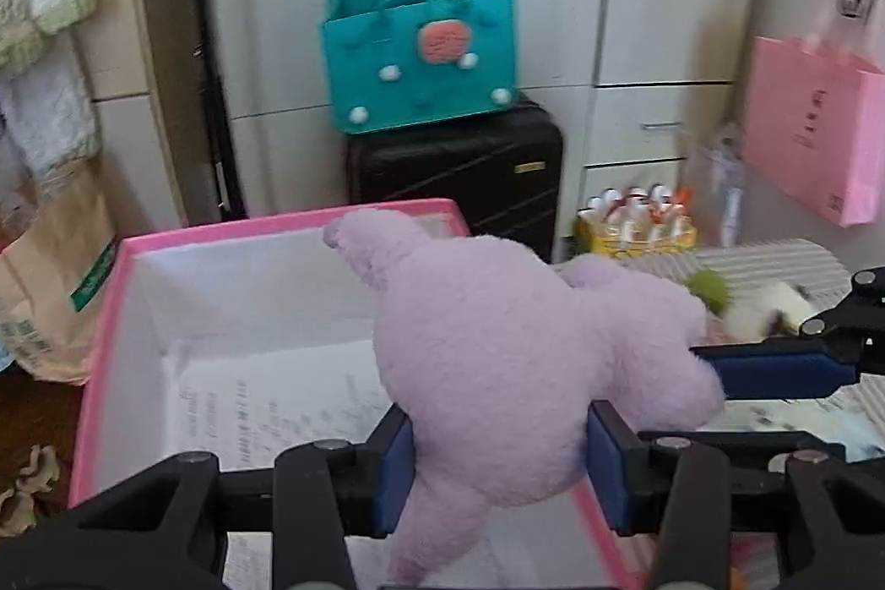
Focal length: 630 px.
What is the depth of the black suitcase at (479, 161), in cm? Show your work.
Physical span ~ 31.7 cm
Endpoints: (380, 132), (560, 185)
Apparent span = sqrt((560 - 380)**2 + (185 - 132)**2) = 188 px
Depth = focal length * physical span / apparent span = 630 * 31.7 / 188 = 106.2 cm
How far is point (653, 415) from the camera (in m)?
0.17
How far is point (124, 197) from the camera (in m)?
1.18
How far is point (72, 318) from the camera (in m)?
0.93
